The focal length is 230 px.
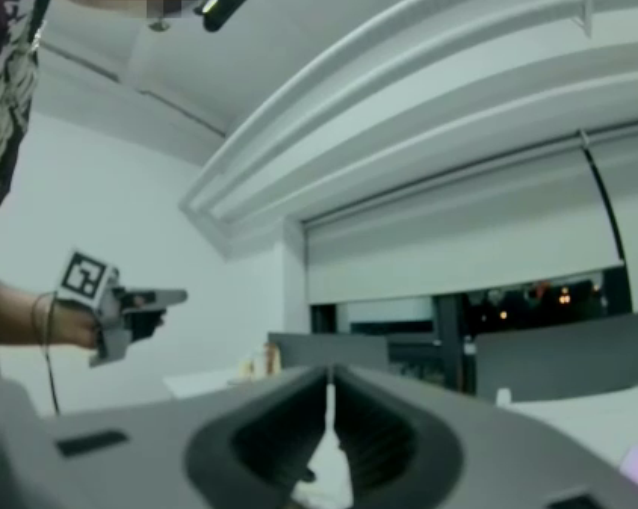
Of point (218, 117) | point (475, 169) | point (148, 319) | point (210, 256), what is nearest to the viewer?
point (148, 319)

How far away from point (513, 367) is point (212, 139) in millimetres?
2953

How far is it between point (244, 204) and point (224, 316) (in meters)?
0.973

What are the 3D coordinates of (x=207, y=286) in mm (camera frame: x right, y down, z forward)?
(-951, 267, 1842)

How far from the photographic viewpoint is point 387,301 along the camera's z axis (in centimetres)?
130.2

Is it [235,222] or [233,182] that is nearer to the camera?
[233,182]

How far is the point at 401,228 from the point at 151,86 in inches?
108.85

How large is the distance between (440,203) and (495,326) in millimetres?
657

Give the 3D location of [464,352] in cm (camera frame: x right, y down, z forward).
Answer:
(70.3, 47.4, 93.0)

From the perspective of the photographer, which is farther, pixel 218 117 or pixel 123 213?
pixel 218 117

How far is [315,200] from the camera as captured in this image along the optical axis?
4.539 feet

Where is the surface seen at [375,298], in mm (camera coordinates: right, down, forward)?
(316, 245, 1234)

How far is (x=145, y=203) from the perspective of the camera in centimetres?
157.9

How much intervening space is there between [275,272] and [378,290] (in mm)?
695

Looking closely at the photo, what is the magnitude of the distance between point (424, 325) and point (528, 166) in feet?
3.128

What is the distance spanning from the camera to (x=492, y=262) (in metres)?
0.861

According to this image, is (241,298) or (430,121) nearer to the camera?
(430,121)

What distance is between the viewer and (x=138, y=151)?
1.576 metres

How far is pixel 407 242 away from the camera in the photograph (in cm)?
115.9

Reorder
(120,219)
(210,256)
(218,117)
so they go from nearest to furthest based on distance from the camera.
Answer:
(120,219), (210,256), (218,117)

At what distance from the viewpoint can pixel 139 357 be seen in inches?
51.51

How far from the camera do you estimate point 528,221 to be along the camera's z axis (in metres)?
0.770

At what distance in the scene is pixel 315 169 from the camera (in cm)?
137.1
